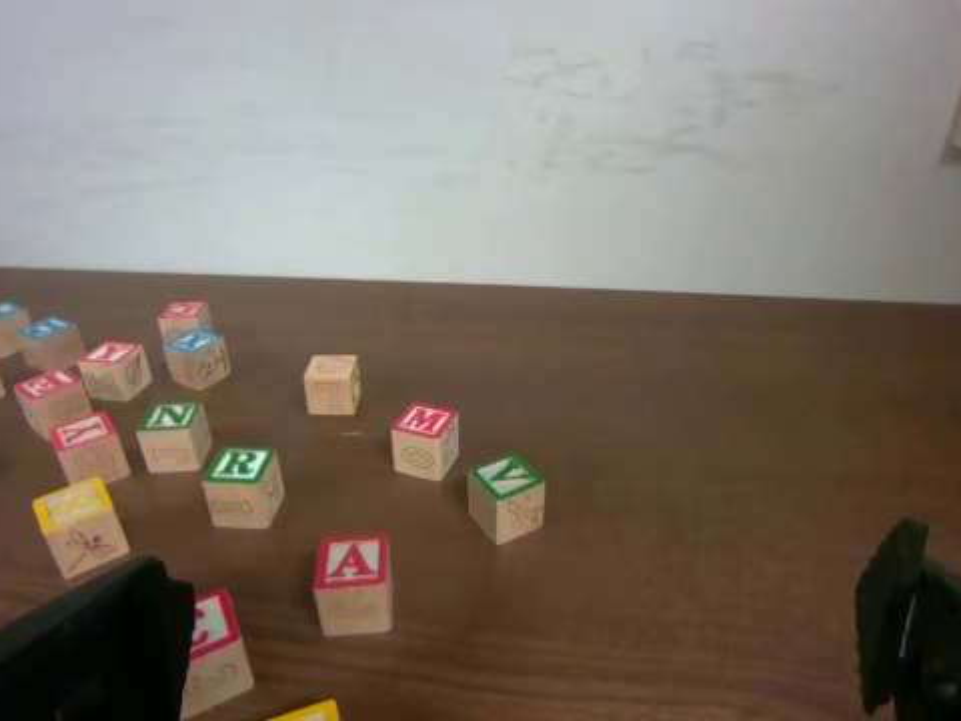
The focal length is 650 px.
How far must the jaws travel forward to reach the level of the cube at pixel x=507, y=483? I need it in cm. Number only. -> 20.1
The block at pixel x=351, y=573 closer than 30 centimeters to the fingertips? -> Yes
